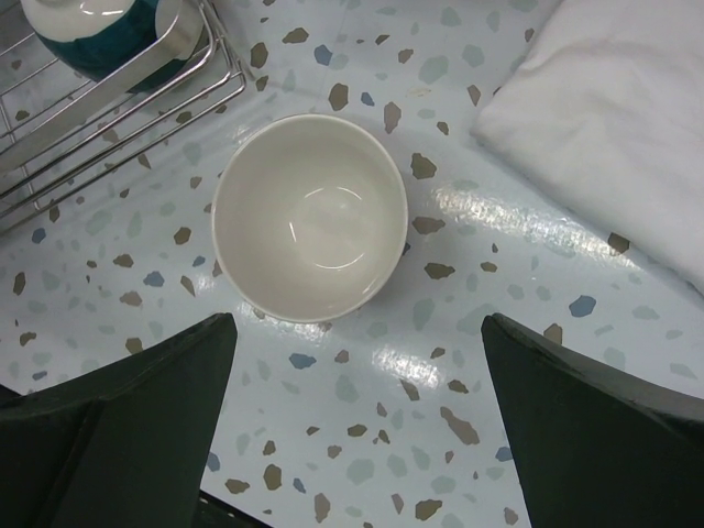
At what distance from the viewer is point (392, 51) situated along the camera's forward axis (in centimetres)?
29.1

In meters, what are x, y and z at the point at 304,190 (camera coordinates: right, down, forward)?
(-0.040, -0.056, 0.305)

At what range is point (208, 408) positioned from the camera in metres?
0.124

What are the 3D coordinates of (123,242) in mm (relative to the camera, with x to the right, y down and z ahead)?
(-189, -23, 342)

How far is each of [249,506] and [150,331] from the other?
15.2cm

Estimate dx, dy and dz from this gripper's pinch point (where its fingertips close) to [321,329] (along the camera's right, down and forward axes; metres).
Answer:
(-0.026, 0.023, 0.153)

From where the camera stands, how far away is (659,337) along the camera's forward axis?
253 mm

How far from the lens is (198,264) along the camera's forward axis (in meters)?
0.326

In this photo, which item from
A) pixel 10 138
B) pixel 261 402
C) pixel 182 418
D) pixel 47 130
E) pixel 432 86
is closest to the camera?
pixel 182 418

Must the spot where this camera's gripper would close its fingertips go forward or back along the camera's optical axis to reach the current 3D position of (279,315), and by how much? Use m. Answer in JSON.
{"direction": "forward", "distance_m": 0.090}

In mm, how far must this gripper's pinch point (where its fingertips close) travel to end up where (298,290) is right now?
145

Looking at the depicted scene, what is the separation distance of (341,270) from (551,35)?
192 mm

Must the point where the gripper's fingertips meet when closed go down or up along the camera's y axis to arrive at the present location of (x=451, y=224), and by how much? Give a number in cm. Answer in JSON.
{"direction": "up", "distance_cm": 4.8}

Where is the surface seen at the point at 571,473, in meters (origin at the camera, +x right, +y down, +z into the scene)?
(0.043, 0.041, 0.087)

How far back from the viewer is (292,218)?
0.308 metres

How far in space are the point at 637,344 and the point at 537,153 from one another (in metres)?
0.129

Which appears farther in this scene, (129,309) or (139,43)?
(129,309)

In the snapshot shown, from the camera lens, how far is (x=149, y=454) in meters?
0.090

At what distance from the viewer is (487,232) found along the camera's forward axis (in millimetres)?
276

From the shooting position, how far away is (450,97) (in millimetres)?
282

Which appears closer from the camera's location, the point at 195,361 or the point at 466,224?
the point at 195,361

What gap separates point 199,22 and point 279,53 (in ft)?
0.330

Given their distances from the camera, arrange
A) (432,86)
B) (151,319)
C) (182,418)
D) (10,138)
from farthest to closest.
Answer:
(10,138) → (151,319) → (432,86) → (182,418)

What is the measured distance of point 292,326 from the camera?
308 mm

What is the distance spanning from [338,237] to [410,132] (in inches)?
3.36
